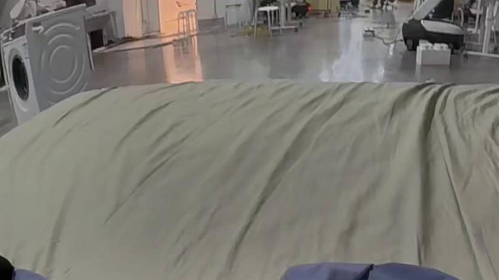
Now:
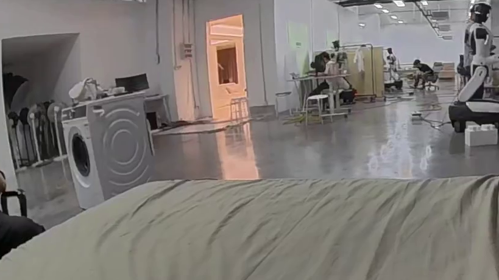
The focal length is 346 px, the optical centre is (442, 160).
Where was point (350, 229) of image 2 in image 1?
[265, 128]
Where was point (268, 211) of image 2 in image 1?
[186, 112]
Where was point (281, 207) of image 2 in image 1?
[200, 108]
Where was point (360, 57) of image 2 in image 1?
out of view
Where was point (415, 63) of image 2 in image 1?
out of view
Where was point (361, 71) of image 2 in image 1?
out of view
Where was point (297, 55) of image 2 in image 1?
out of view
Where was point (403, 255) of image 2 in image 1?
[316, 156]
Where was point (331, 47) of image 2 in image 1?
out of view
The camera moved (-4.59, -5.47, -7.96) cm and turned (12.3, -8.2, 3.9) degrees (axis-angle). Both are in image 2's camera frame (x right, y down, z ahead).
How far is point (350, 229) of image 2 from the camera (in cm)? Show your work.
Same point in image 1: (265, 128)
Lens distortion: too large to triangulate
Depth ≈ 71.0 cm
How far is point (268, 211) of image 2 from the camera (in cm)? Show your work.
Same point in image 1: (186, 112)
Lens distortion: too large to triangulate
Depth ≈ 80.4 cm
